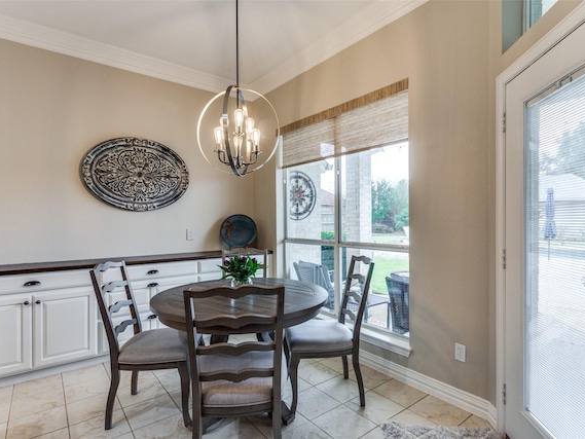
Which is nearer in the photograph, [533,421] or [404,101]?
[533,421]

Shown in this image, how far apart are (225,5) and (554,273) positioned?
9.25ft

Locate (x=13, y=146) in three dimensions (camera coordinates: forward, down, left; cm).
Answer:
(272, -64, 245)

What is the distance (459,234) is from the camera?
6.74 ft

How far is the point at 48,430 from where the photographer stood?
1.89 meters

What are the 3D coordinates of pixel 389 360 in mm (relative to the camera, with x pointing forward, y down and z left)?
(2510, 1149, -789)

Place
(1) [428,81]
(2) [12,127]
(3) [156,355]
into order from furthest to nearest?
(2) [12,127], (1) [428,81], (3) [156,355]

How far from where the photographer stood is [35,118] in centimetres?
281

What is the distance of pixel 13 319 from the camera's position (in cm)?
240

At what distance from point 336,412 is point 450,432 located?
26.5 inches

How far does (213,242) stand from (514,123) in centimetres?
318

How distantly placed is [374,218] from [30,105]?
3253 millimetres

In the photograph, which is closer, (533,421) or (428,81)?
(533,421)

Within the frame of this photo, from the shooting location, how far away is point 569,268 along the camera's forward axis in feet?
4.27

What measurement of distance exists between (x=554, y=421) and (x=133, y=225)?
355 centimetres

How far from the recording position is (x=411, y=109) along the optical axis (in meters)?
2.31

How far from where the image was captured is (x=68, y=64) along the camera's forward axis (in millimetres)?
2944

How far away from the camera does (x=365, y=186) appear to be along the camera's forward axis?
2809 millimetres

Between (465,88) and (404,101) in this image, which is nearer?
(465,88)

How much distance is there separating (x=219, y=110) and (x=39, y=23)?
1.78 m

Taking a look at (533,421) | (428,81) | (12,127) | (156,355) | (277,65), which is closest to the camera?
(533,421)

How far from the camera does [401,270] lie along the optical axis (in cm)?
252

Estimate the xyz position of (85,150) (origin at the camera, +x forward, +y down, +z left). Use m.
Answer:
(3.04, -0.68, 2.04)
